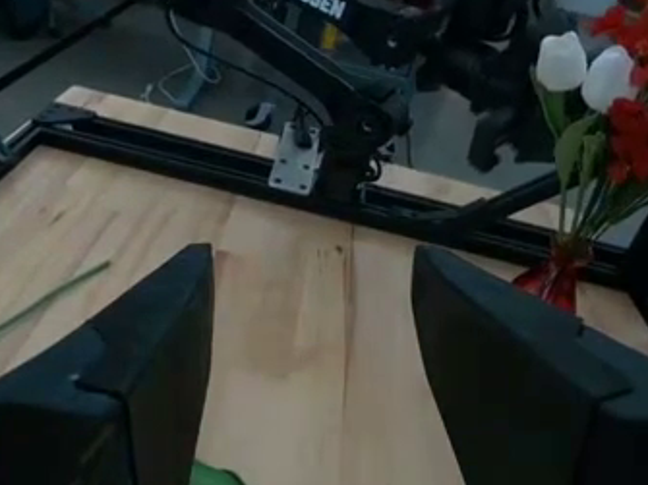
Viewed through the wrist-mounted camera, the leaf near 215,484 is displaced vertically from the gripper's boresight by 282 millimetres down.
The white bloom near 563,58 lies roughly 398 millimetres from the fingertips.
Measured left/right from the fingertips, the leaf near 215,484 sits 44 millimetres left.
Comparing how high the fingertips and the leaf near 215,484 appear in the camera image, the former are higher.
